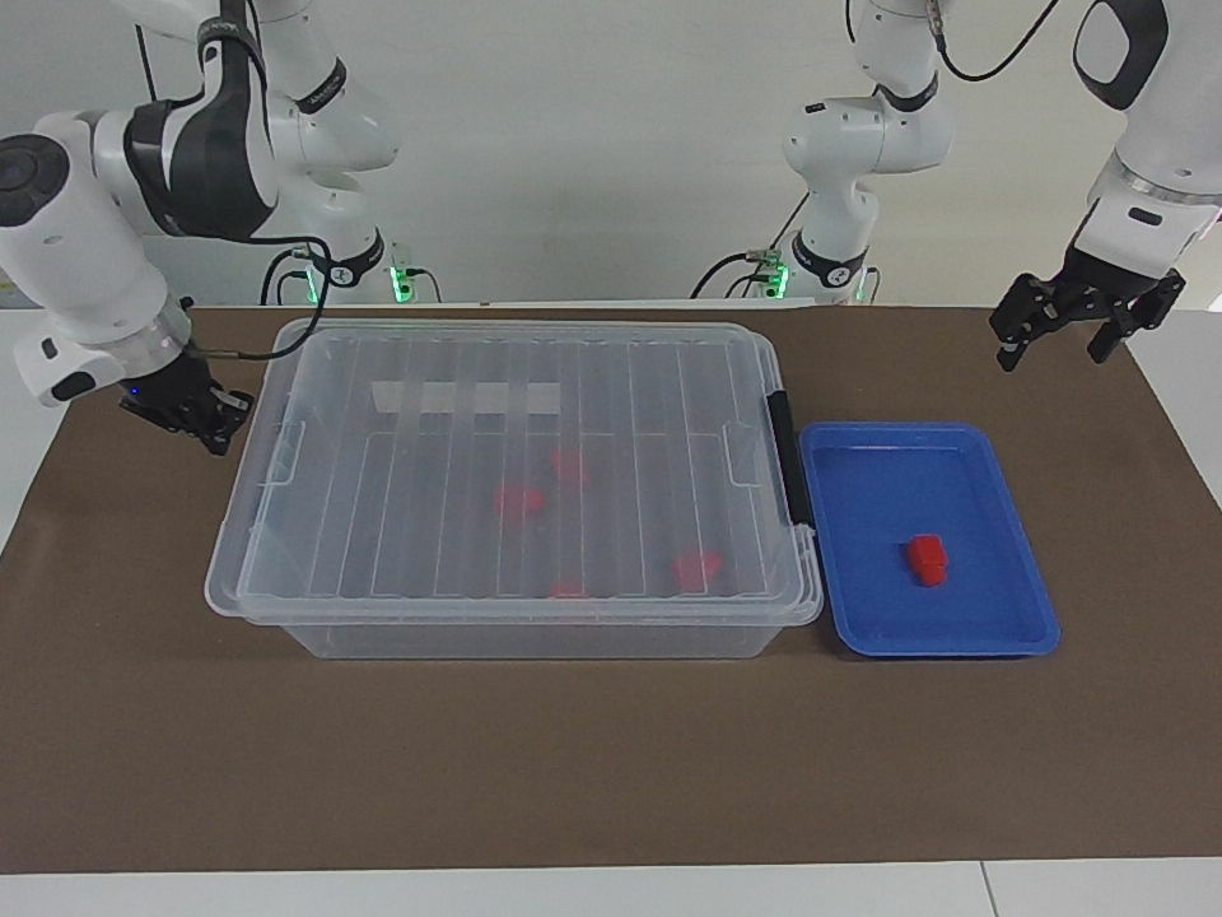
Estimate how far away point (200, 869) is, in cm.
77.4
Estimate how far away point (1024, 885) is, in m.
0.781
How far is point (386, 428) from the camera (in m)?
0.876
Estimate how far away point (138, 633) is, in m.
0.920
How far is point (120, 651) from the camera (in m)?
0.905
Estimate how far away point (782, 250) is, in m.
1.399
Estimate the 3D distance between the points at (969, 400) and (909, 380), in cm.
8.8
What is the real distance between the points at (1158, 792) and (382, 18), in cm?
168.1
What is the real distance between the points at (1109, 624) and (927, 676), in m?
0.253
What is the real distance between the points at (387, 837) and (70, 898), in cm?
30.4
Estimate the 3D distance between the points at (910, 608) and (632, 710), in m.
0.365
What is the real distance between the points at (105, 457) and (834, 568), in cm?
97.2
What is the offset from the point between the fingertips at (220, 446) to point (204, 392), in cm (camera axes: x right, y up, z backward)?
3.6, 4.7, 10.8
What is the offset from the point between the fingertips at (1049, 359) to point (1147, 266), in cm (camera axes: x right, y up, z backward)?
-4.3, 4.2, 19.3
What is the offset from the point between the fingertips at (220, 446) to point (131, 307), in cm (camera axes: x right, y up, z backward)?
3.9, 10.2, 22.5
